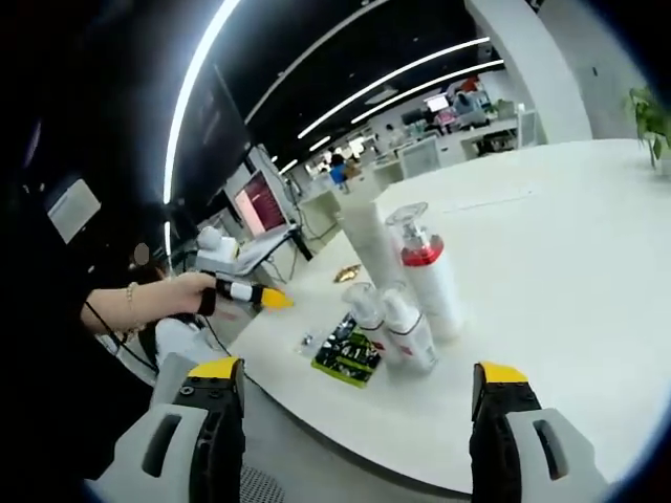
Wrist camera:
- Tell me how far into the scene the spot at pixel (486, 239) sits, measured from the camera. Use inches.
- 14 in
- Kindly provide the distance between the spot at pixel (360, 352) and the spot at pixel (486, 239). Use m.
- 0.31 m
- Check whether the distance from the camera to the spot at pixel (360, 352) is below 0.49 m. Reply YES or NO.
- YES
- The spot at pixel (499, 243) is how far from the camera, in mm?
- 330 mm
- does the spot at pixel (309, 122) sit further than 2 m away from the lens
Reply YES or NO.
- YES
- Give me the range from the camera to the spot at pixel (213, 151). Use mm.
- 644 mm
